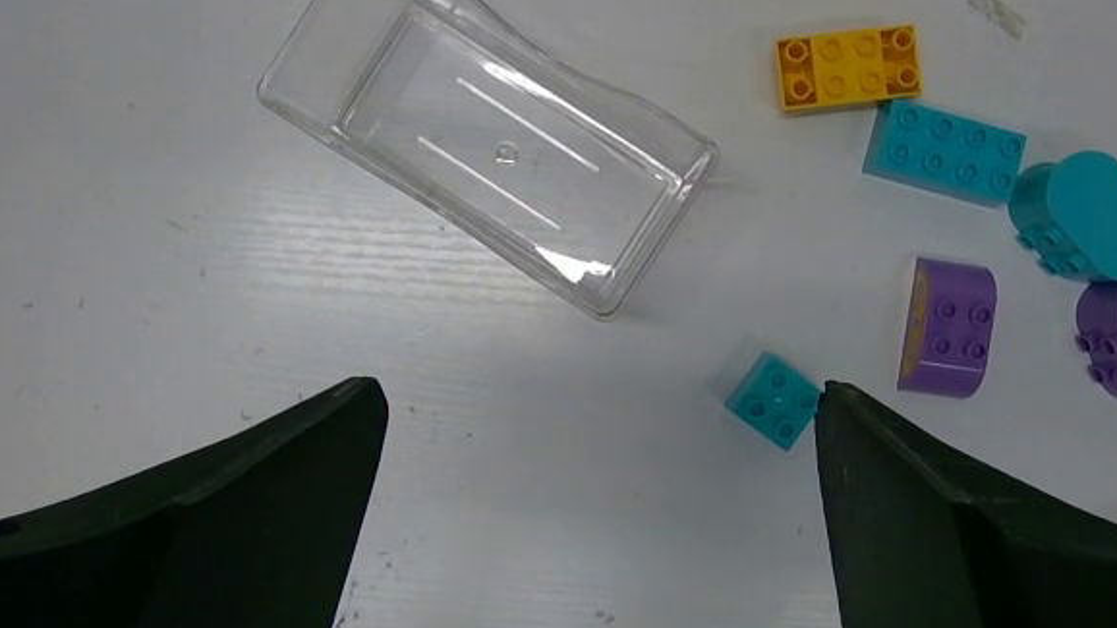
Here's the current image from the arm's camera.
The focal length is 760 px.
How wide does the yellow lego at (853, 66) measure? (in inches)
Approx. 1.3 in
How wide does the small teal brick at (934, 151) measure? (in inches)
Approx. 1.3 in
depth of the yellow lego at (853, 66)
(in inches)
Approx. 13.0 in
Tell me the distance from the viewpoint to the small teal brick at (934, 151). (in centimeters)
Approx. 33.0 cm
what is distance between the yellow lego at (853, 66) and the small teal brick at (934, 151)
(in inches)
Approx. 2.0 in
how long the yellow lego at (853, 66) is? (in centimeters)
Approx. 6.3 cm
